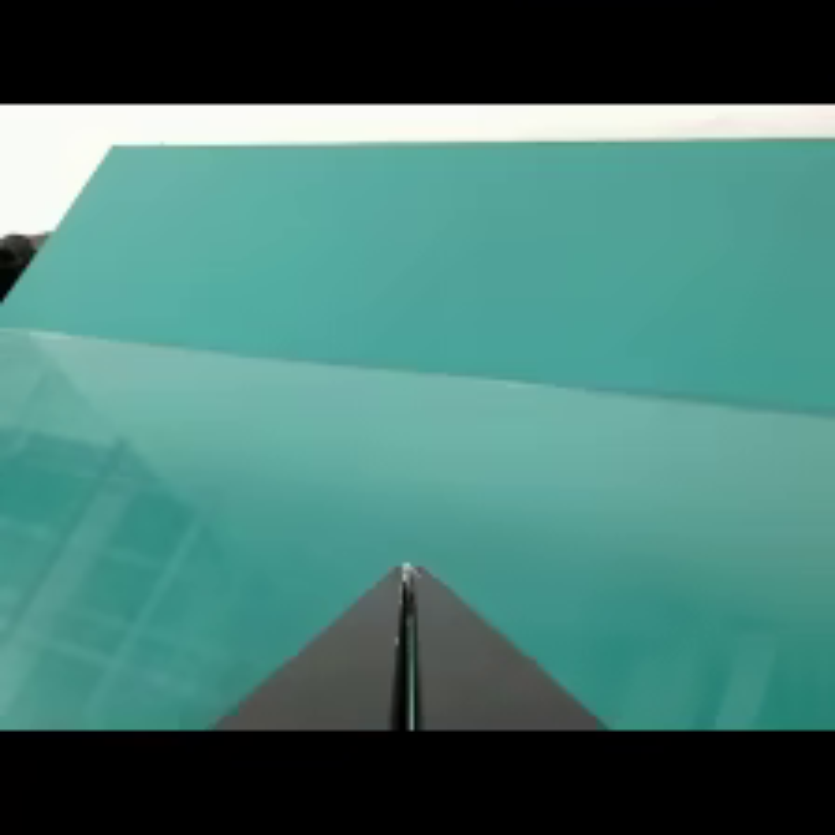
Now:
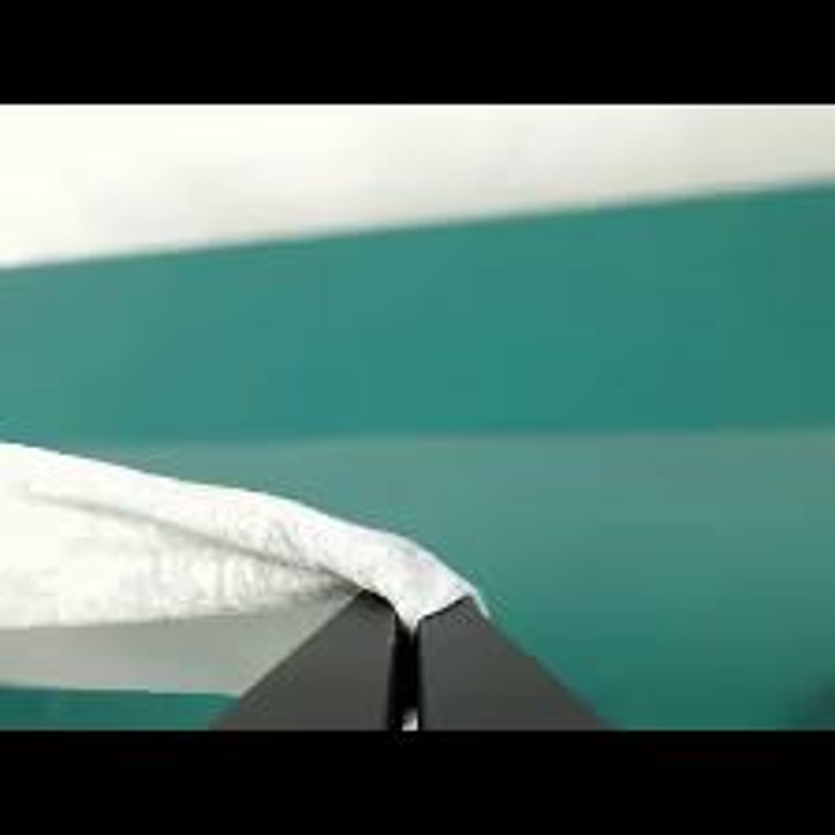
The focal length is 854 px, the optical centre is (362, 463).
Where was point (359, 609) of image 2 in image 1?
on the gripper
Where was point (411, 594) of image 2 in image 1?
moved
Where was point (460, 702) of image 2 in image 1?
on the gripper
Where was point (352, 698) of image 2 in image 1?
on the gripper
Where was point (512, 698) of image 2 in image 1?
on the gripper
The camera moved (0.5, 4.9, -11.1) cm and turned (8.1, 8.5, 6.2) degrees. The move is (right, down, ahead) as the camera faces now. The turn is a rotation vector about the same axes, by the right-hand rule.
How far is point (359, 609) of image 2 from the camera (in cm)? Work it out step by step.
In image 1: it moves with the camera, so can't triangulate
Estimated depth ≈ 14.4 cm
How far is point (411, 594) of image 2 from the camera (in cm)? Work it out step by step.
In image 1: it moved, so can't triangulate
Estimated depth ≈ 14.7 cm
